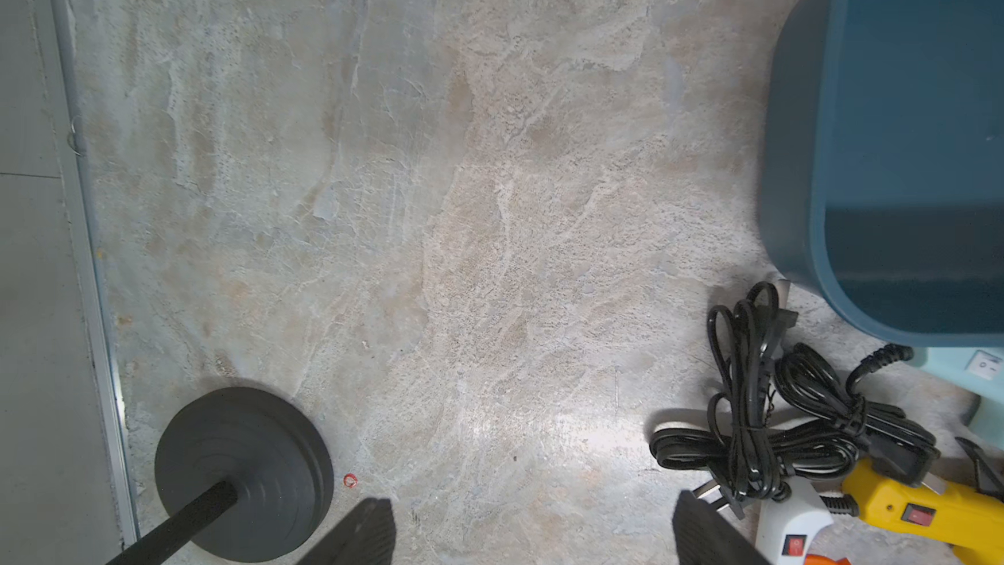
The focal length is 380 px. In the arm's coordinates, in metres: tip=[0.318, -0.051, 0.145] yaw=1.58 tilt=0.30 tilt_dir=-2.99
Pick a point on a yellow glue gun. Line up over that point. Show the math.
Yellow glue gun: pixel (966, 519)
Going straight down, the gripper lands at: (545, 343)
Error right in the image ~ 0.230 m
Error up in the image ~ -0.083 m
Image right, in the arm's axes = (cos(yaw), sin(yaw)) = (cos(1.58), sin(1.58)) = (-0.009, 1.000)
Image up, in the arm's axes = (-sin(yaw), cos(yaw)) = (-1.000, -0.009)
Move = error right * image right + error up * image up = 0.230 * (-0.009, 1.000) + (-0.083) * (-1.000, -0.009) = (0.081, 0.231) m
Goal = tip + move = (0.318, -0.051) + (0.081, 0.231) = (0.399, 0.180) m
Distance to move = sqrt(0.081**2 + 0.231**2) = 0.245 m
Lined up before the move (within 0.02 m)? 0.245 >= 0.02, so no
